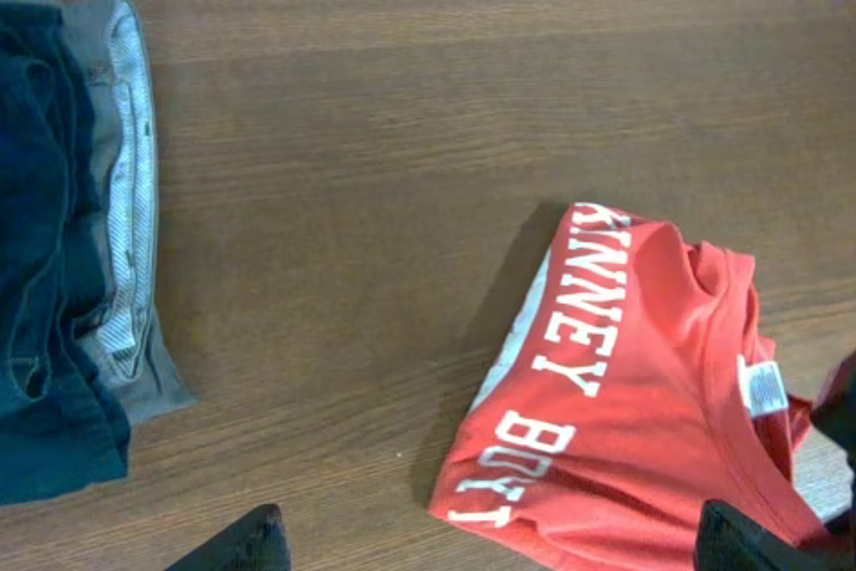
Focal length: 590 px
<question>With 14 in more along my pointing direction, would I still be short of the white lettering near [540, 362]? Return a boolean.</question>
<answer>false</answer>
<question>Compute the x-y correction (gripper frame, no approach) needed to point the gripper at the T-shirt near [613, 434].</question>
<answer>right by 2.8 in and down by 5.5 in</answer>
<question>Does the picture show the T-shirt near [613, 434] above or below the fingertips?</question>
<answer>above</answer>
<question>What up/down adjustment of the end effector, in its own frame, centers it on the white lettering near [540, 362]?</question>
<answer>down by 4.0 in</answer>
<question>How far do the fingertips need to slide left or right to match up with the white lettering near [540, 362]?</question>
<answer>right by 1.0 in</answer>
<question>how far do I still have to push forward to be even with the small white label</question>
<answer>10.0 in</answer>
